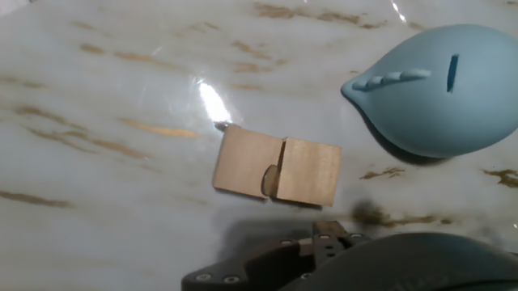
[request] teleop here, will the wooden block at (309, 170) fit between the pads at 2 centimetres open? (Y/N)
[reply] N.
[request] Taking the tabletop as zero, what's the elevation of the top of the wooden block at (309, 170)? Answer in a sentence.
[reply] The top of the wooden block at (309, 170) is 4.9 centimetres above the tabletop.
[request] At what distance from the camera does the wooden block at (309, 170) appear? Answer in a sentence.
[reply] Seen from the camera, the wooden block at (309, 170) lies at a depth of 29.6 centimetres.
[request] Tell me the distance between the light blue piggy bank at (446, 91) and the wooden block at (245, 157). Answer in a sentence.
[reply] The wooden block at (245, 157) lies at a distance from the light blue piggy bank at (446, 91) of about 15.3 centimetres.
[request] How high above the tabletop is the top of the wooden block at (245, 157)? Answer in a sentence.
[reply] The top of the wooden block at (245, 157) is 4.9 centimetres above the tabletop.
